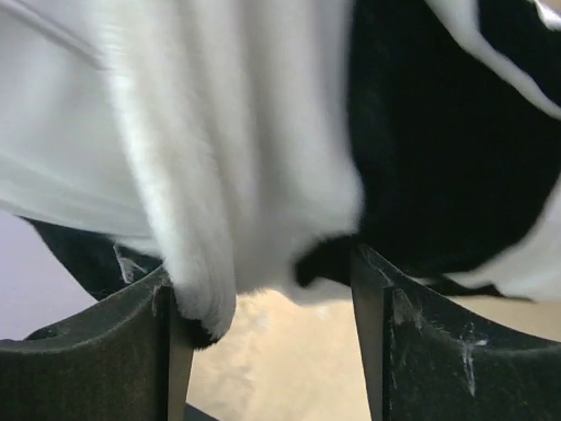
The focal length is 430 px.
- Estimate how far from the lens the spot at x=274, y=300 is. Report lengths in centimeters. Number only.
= 64.1
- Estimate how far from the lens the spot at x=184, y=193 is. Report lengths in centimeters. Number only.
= 10.8
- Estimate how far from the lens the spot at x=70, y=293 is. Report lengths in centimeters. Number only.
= 70.6
